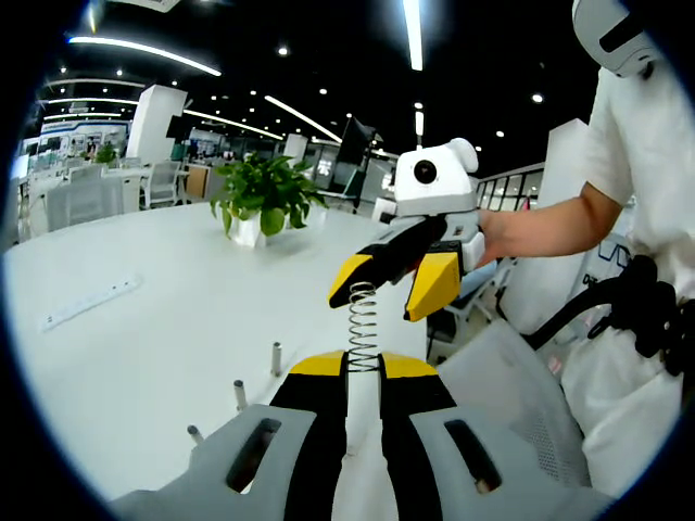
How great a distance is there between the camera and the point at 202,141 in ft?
15.308

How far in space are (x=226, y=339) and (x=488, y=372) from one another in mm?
393

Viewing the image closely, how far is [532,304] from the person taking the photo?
1.947 meters

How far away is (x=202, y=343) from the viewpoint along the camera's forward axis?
0.275m

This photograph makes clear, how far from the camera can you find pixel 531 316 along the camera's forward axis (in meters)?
1.918

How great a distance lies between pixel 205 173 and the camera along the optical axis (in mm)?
3675

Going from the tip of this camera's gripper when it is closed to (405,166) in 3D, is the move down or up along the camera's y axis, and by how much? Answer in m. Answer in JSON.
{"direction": "up", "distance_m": 0.144}

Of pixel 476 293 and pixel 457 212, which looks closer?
pixel 457 212

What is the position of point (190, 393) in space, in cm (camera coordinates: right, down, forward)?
(-20.8, 17.3, 18.9)

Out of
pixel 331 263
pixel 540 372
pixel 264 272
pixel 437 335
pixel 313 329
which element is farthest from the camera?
pixel 437 335

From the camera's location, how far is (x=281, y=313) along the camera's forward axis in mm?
420

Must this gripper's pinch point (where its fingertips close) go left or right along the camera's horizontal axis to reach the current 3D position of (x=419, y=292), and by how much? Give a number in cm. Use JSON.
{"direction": "right", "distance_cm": 2.9}

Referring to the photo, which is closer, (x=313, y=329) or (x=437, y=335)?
(x=313, y=329)

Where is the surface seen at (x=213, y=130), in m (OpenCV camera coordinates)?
(-4.142, -3.534, 4.920)

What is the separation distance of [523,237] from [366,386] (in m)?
0.303

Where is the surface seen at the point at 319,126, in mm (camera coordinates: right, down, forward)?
(-1000, -3317, 5264)

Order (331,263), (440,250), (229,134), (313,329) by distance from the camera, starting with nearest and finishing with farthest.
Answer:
1. (440,250)
2. (313,329)
3. (331,263)
4. (229,134)

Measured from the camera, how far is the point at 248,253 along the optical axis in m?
0.628

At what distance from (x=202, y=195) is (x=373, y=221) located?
3997 millimetres

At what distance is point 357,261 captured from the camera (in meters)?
0.169

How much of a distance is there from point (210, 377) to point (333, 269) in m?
0.497

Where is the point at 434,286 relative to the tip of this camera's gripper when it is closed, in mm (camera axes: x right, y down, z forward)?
(39, -41, 8)

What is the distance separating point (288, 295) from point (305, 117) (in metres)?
5.899

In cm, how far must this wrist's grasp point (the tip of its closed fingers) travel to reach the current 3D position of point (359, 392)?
22.4

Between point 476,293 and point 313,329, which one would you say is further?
point 476,293

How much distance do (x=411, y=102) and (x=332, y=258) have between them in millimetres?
4145

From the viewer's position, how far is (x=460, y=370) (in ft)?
0.970
